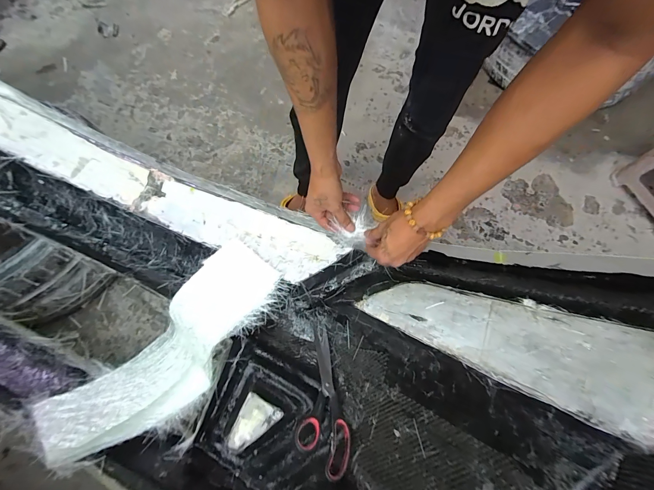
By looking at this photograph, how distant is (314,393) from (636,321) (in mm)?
428

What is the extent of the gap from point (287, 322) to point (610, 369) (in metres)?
0.473

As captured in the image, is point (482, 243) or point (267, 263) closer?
point (267, 263)

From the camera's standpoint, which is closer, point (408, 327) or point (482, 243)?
point (408, 327)

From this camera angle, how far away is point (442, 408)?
0.414 meters

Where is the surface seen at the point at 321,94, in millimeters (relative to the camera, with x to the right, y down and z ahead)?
(-7, -193, 389)

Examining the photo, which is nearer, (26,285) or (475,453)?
(475,453)

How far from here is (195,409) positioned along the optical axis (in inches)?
22.23

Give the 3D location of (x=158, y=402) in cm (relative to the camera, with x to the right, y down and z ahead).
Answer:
(-30.1, 28.2, 54.5)

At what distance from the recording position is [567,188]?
100.4cm

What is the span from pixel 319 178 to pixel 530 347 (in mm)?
363

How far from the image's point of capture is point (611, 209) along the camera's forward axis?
3.116 feet

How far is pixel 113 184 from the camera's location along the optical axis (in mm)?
661

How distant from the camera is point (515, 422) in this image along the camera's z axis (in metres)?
0.349

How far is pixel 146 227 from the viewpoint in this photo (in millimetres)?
700

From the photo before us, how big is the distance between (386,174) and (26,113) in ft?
2.783

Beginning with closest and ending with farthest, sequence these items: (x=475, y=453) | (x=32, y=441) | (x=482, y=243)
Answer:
(x=475, y=453), (x=32, y=441), (x=482, y=243)

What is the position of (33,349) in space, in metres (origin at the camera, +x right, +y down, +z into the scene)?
(-0.582, 0.207, 0.602)

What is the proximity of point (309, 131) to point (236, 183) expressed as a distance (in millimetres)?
660

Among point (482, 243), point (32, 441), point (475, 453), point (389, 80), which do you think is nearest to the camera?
point (475, 453)

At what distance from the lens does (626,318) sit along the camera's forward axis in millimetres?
348

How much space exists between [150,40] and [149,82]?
28.5 cm

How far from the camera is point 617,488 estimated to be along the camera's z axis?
28.6 centimetres
